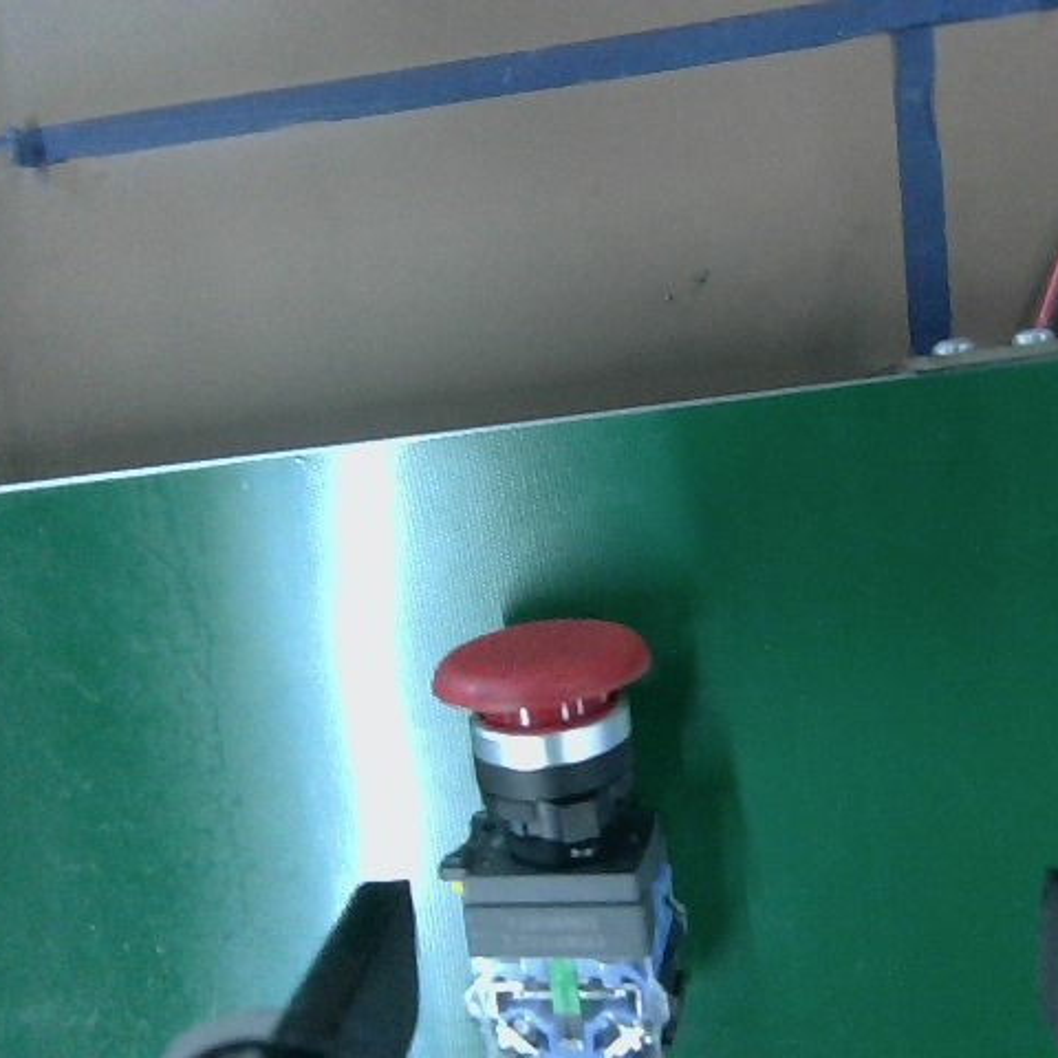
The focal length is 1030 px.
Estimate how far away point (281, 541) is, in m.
0.212
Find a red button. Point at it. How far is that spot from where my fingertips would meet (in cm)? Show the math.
Where the fingertips would meet: pixel (721, 898), depth ≈ 16.0 cm
Red button: pixel (536, 677), depth ≈ 18.0 cm
Ahead = object depth − fingertip depth = 18.0 − 16.0 = 2.0 cm
Right of the fingertips ≈ -3.1 cm
Down from the fingertips ≈ -3.2 cm
Total distance = √(ahead² + right² + down²) = √(2.0² + (-3.1)² + (-3.2)²) = 4.9 cm
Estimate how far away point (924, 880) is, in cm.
19.9
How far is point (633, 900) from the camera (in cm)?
17.9
